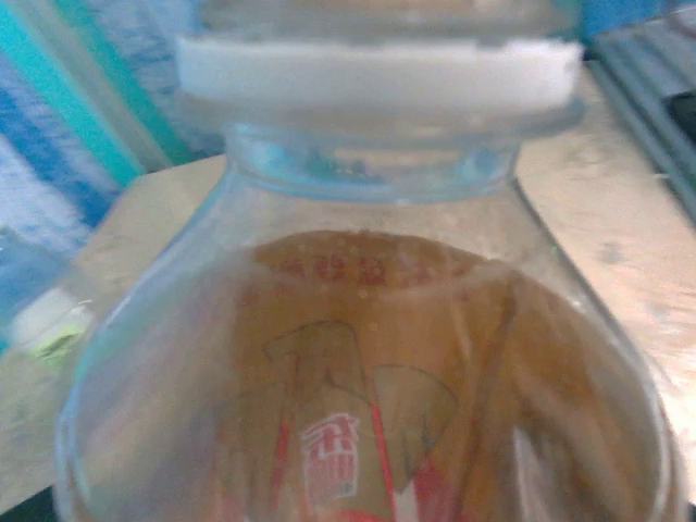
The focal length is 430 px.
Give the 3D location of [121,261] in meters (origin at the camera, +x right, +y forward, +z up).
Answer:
(-0.302, 0.557, 0.000)

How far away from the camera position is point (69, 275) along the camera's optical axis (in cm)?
29.1

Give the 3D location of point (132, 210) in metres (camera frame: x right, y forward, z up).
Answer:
(-0.337, 0.652, 0.079)

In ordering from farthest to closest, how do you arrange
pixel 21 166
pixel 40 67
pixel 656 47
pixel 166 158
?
1. pixel 166 158
2. pixel 40 67
3. pixel 21 166
4. pixel 656 47

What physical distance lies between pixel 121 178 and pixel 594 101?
0.714m

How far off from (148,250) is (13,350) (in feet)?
0.615

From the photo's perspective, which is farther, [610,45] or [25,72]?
[25,72]

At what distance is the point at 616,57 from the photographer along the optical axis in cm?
50.6

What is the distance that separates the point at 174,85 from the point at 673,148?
26.60 inches

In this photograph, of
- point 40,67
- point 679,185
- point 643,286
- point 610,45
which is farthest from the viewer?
point 40,67

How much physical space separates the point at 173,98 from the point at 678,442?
0.762 m

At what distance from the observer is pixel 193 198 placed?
24.15 inches

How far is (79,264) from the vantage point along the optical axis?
58.7 cm

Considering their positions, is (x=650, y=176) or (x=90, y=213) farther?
(x=90, y=213)

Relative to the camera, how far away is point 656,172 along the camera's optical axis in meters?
0.364

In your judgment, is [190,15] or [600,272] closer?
[600,272]

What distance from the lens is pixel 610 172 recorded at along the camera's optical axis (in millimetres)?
379

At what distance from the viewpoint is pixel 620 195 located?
357 millimetres

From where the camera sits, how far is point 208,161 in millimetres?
686

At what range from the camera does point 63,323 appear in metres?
0.282

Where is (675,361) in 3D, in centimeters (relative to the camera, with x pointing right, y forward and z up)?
(19.7, 25.4, -6.0)

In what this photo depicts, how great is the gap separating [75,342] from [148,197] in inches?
16.92

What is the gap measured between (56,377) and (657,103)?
675 mm
